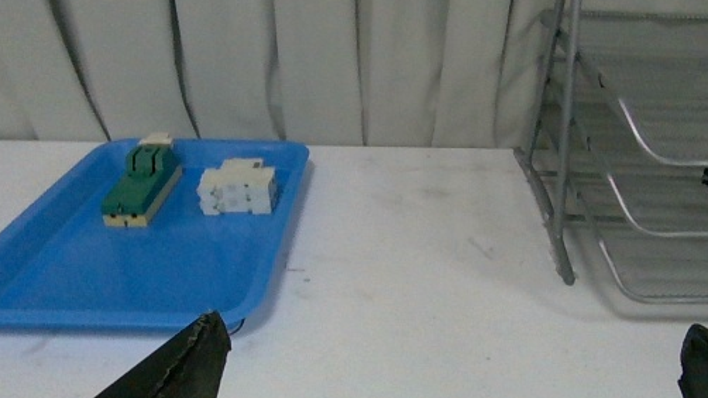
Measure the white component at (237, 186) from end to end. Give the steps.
Actual size ≈ 8.1 cm
Edges: (199, 186), (275, 186)
Size in pixels = 275 - 199 = 76 px
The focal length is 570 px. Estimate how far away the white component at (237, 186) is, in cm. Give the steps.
Depth = focal length · actual size / size in pixels = 570 · 8.1 / 76 = 60.8 cm
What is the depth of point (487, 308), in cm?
49.4
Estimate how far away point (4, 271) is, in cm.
50.8
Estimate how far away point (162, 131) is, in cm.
74.4
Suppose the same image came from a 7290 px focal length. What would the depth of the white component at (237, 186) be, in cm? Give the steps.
Depth = focal length · actual size / size in pixels = 7290 · 8.1 / 76 = 777.0 cm
